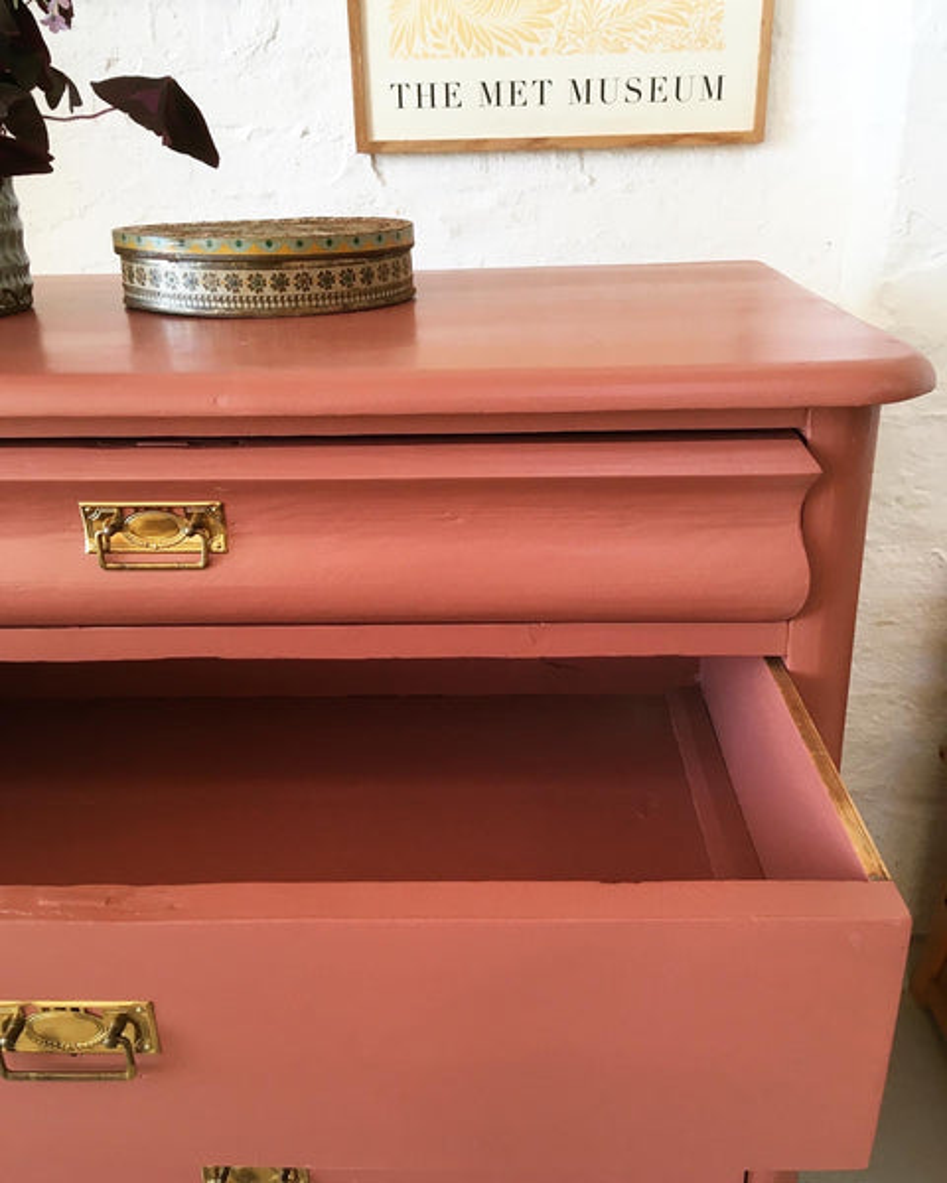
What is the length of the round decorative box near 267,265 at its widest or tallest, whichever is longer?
Approx. 0.196 m
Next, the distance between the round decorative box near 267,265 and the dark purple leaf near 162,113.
Approx. 0.118 m
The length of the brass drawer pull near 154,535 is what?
Approx. 0.086 m
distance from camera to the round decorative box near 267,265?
Approx. 1.092 m
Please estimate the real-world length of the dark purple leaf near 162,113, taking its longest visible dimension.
Approx. 0.092 m
